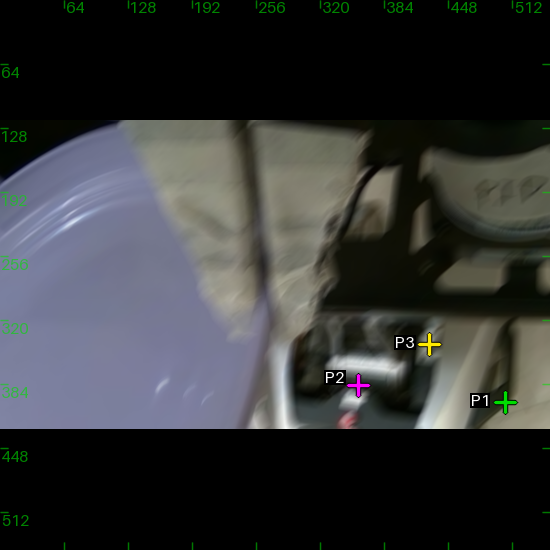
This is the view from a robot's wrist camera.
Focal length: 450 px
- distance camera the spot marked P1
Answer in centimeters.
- ~77.2 cm.
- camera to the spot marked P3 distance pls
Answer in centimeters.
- ~88.0 cm.
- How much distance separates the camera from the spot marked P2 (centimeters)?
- ~90.9 cm.
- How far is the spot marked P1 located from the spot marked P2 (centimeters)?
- ~28.1 cm.
